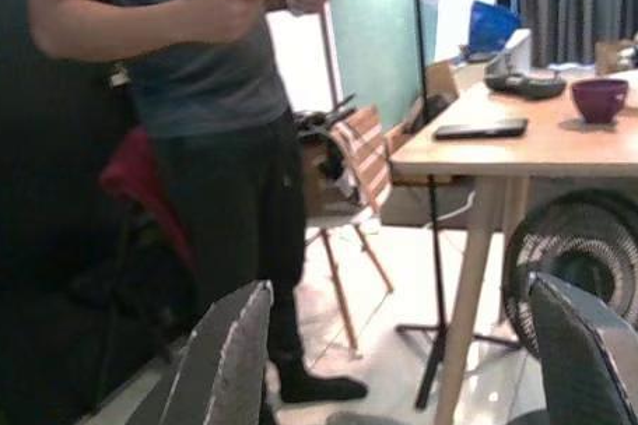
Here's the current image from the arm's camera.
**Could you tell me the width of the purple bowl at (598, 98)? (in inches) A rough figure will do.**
3

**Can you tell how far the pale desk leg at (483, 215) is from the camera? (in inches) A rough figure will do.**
38

